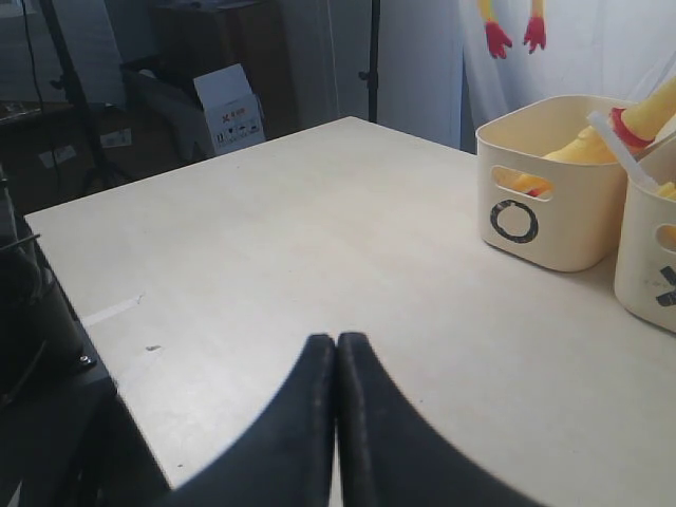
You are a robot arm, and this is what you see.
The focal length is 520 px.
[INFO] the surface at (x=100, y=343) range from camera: 57.5 cm
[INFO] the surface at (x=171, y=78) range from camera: 192.8 cm
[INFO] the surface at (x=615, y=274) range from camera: 56.3 cm
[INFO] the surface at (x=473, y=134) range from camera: 138.9 cm
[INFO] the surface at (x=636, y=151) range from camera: 55.2 cm
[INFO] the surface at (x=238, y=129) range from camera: 185.7 cm
